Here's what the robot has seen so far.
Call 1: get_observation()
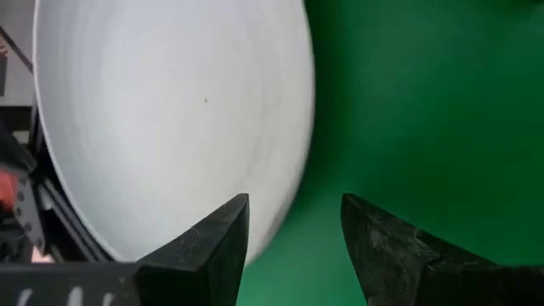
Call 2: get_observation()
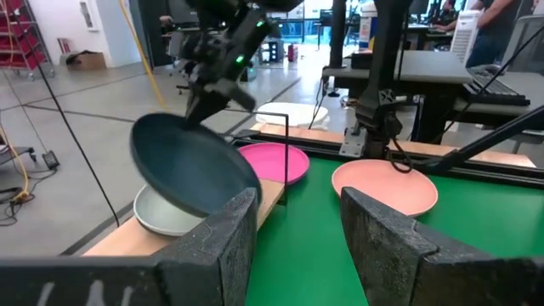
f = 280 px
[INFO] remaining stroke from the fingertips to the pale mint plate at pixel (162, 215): 11.8 in
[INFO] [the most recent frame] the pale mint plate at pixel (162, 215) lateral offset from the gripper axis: 7.8 in left
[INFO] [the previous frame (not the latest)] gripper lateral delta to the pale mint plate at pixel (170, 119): 3.0 in left
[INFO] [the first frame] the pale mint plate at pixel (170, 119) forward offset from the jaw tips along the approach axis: 3.1 in
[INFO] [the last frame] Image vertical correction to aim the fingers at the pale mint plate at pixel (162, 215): Down
